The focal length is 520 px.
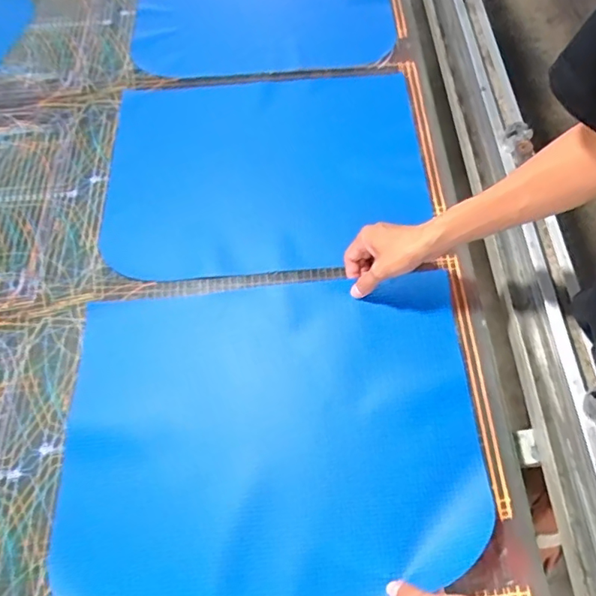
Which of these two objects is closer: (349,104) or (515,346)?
(515,346)

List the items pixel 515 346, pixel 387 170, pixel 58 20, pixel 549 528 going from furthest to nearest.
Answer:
pixel 549 528
pixel 58 20
pixel 387 170
pixel 515 346

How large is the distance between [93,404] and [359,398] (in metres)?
0.325

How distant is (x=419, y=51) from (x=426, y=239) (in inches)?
19.39

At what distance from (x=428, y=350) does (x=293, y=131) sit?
0.444 meters

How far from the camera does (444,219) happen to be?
22.21 inches

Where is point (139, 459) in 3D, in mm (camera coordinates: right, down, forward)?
(-180, 184, 618)

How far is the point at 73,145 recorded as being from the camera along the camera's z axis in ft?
2.846

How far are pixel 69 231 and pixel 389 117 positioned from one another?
0.530 meters

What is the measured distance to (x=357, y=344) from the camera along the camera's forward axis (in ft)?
2.139

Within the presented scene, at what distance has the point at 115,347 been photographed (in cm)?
68.6

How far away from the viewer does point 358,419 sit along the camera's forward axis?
0.618 m

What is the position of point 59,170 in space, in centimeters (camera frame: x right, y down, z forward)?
(-37.7, -20.4, 85.4)

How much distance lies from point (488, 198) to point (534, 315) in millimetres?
197

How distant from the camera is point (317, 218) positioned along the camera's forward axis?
2.687 ft

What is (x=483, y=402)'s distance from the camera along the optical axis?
61.2cm

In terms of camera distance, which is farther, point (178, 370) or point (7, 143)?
point (7, 143)

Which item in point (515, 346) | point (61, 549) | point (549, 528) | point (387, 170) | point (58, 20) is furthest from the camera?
point (549, 528)

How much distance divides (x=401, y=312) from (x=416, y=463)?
18.6 centimetres

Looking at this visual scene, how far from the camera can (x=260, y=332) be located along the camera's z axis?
0.670 m

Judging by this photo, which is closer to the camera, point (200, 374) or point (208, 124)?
point (200, 374)

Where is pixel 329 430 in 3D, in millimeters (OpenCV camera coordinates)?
(39, 155, 612)

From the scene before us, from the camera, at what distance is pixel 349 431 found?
2.007 feet
